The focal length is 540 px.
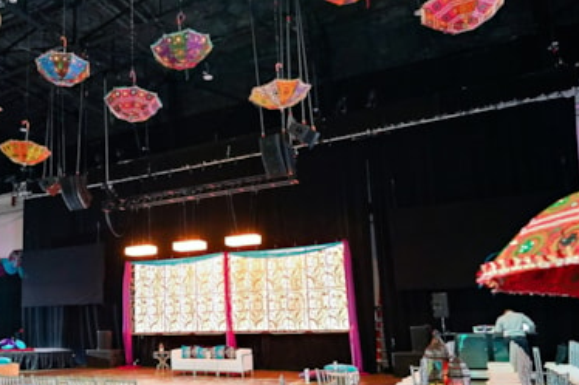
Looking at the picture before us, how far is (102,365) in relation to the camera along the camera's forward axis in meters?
13.9

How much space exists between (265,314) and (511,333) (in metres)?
5.34

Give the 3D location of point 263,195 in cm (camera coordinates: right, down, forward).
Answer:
(-71, 11, 1338)

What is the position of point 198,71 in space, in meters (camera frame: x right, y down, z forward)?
(-2.18, -2.78, 12.77)

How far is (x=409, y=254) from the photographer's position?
38.0 ft

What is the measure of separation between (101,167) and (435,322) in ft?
27.8

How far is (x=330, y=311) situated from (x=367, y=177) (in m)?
3.06

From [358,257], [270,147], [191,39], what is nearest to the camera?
[191,39]

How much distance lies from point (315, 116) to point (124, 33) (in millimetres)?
4354

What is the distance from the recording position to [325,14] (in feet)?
37.3

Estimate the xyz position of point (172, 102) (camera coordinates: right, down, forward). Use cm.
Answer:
(-296, -221, 1344)

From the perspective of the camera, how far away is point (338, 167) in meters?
12.7

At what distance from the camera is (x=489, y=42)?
1221 cm

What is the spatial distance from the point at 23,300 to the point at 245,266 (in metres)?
7.04

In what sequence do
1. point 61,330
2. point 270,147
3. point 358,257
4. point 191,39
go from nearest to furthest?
1. point 191,39
2. point 270,147
3. point 358,257
4. point 61,330

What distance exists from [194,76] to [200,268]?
473 centimetres

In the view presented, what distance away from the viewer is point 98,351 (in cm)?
1393

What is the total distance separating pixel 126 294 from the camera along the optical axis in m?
14.2

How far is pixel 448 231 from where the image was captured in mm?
11356

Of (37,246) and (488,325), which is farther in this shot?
(37,246)

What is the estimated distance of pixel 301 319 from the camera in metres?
12.6

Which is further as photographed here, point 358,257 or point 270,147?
point 358,257

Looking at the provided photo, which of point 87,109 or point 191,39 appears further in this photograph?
point 87,109
